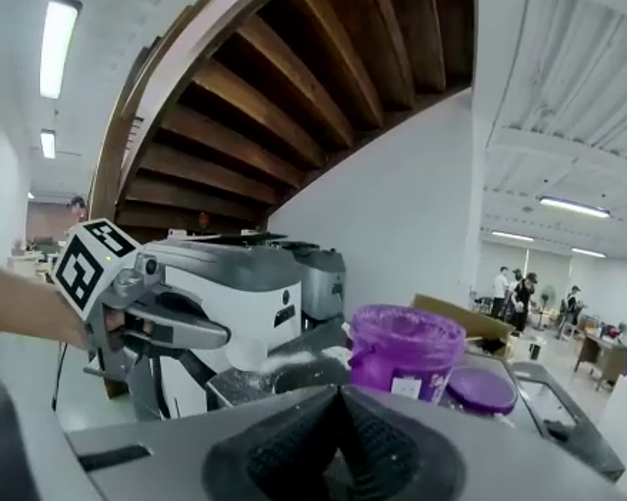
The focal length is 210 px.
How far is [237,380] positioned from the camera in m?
0.34

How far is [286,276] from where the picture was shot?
0.76 metres

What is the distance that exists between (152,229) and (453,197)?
227.2cm

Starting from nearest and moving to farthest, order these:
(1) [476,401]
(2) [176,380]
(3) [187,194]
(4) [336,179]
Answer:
(1) [476,401], (2) [176,380], (3) [187,194], (4) [336,179]

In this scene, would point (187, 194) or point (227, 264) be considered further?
point (187, 194)

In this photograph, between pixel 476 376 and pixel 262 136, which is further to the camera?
pixel 262 136

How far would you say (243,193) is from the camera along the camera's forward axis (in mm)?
1681

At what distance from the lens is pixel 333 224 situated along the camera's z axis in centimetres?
176.1

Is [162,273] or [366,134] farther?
[366,134]

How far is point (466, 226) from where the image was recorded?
1.30 metres

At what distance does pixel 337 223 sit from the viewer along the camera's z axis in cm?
174.2

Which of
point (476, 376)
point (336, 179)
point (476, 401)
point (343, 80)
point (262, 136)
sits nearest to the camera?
point (476, 401)

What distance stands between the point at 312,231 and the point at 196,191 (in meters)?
0.96

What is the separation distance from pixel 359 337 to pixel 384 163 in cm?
158.7

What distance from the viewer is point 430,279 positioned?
140.7cm

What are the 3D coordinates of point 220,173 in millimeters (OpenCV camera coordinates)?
(-654, -549, 1469)

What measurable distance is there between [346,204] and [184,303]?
5.202 feet

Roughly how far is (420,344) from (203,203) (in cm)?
177.9

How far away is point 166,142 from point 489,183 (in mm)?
3975

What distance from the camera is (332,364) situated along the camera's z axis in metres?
0.43

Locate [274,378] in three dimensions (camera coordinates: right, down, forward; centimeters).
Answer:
(-7.8, 23.9, 36.2)

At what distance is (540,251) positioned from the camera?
12.607 ft

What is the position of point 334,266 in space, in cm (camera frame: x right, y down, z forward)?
(13.5, 9.8, 135.5)
